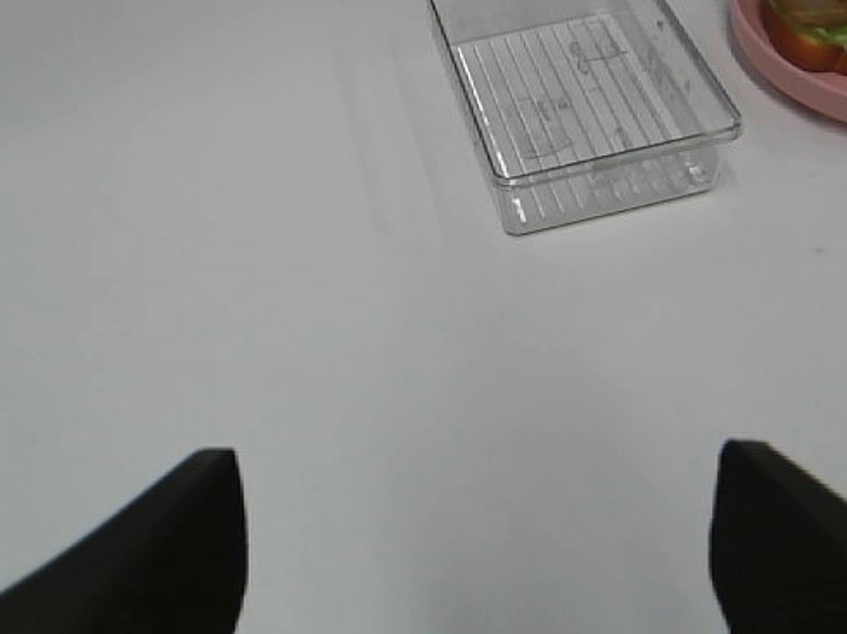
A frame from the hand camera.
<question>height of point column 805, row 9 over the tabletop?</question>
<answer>About 3.3 centimeters</answer>
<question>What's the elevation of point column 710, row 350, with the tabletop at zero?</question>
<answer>About 0.0 centimeters</answer>
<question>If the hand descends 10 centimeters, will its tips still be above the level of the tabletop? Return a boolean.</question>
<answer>True</answer>
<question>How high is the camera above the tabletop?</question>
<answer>About 35.3 centimeters</answer>
